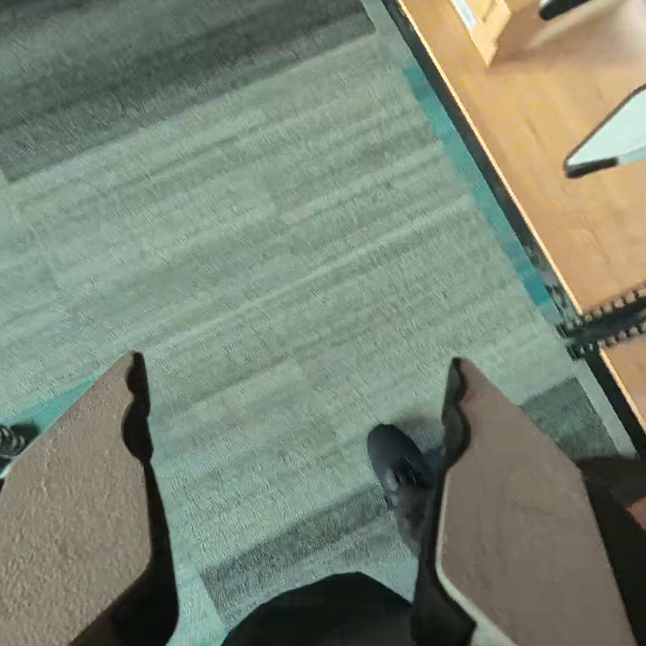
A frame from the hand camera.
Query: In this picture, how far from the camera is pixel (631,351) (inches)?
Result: 42.2 inches
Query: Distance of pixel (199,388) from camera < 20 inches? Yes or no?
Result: no
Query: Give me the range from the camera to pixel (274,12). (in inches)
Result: 51.7 inches
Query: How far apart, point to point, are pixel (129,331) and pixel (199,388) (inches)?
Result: 7.6 inches
